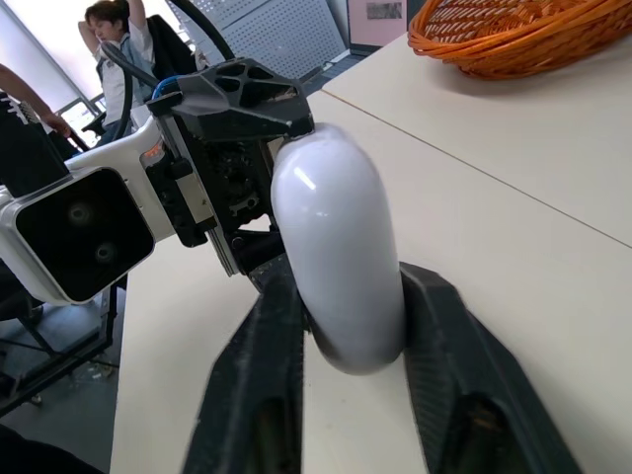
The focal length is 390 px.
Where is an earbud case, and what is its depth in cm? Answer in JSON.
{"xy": [336, 247], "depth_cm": 6.9}
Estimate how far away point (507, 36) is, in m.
0.337
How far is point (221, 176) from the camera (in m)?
0.157
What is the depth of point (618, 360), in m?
0.196
